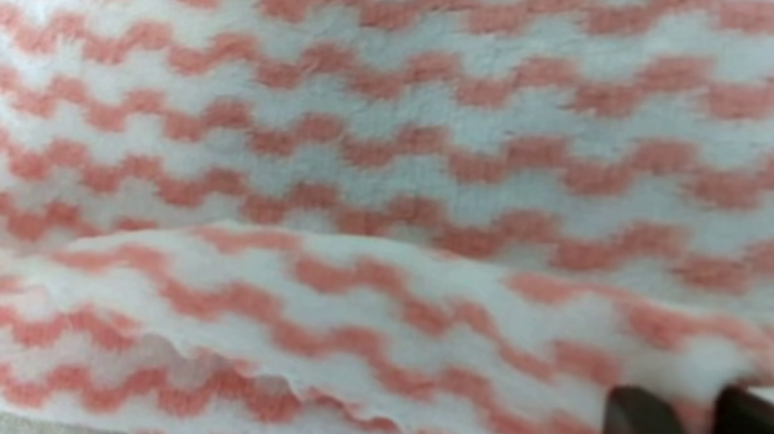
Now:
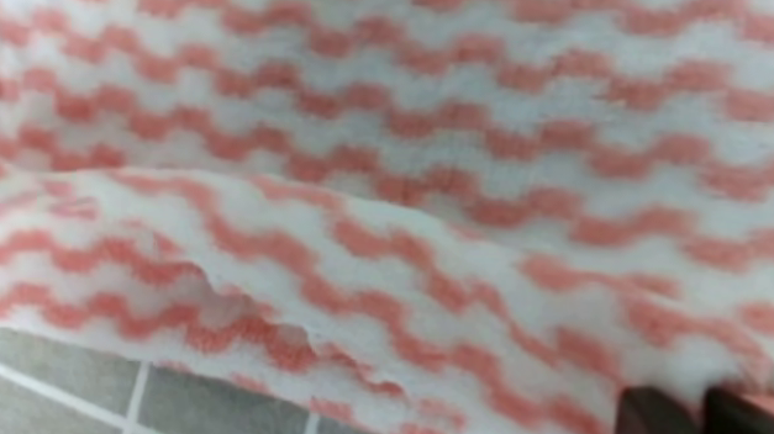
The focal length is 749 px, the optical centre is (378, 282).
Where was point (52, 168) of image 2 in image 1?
[12, 241]
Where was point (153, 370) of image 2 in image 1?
out of view
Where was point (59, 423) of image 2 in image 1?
out of view
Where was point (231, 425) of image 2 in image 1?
out of view
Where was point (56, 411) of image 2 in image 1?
out of view
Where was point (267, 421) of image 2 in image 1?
out of view
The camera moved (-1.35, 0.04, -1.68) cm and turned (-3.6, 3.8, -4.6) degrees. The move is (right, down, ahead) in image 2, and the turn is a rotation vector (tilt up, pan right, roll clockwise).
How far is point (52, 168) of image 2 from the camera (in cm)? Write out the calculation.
Same point in image 1: (12, 241)
Lens distortion: small
Without the rotation = (12, 241) rotated by (3.6, -3.8, 4.6) degrees = (-48, 159)
Shift in x = -48 - 52 = -100 px
Pixels from centre = -48 - 378 = -426 px
Depth = (focal length * move right - pixels from centre * move ahead) / shift = (749 * (-1.35) - (-426) * (-1.68)) / (-100) = (-1011.15 - 715.68) / (-100) = -1726.83 / (-100) = 17.3 cm
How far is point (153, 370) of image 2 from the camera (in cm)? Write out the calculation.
Same point in image 1: out of view, so can't triangulate
Estimated depth ~ 19.9 cm
